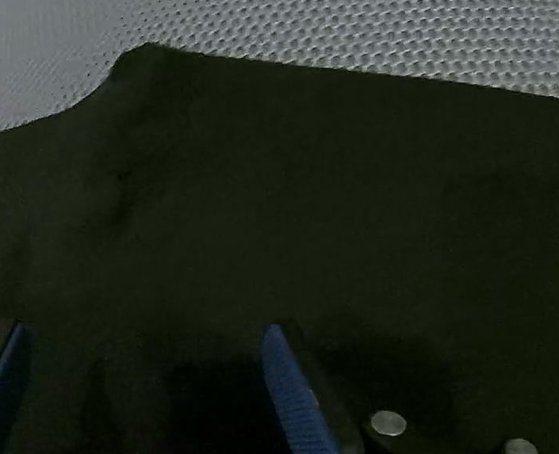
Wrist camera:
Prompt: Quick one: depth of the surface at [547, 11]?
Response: Looks like 18.0 cm.

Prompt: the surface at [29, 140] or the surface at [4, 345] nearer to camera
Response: It's the surface at [4, 345].

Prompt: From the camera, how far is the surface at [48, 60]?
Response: 23.1 cm or so.

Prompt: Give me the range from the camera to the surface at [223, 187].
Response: The surface at [223, 187] sits about 17.4 cm away.

